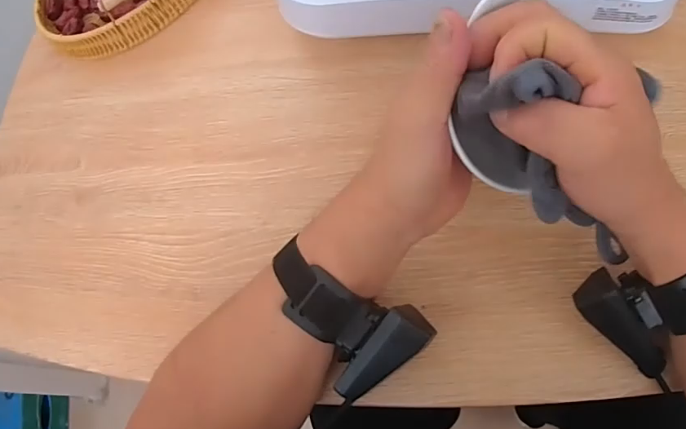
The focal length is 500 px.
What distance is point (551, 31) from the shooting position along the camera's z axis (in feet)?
0.680

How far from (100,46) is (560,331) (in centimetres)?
51.5

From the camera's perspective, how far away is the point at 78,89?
489 millimetres

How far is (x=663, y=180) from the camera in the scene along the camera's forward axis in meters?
0.214

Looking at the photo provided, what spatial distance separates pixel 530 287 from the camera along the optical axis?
0.331 metres

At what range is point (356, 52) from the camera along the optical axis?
431mm

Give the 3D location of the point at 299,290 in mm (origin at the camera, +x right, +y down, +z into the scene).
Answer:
(-26, 44, 293)

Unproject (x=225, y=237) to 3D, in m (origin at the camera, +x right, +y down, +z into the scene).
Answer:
(-0.095, 0.019, 0.397)

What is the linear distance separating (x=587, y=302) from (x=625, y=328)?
3.3 cm

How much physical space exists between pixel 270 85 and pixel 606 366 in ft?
1.173

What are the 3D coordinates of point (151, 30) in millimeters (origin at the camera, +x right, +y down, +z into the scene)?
(-211, -191, 484)

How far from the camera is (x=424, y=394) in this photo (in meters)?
0.323

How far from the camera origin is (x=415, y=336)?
0.966 ft

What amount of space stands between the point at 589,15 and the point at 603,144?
20.4 cm

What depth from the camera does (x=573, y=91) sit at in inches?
8.42

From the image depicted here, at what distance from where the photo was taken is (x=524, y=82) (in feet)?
0.658
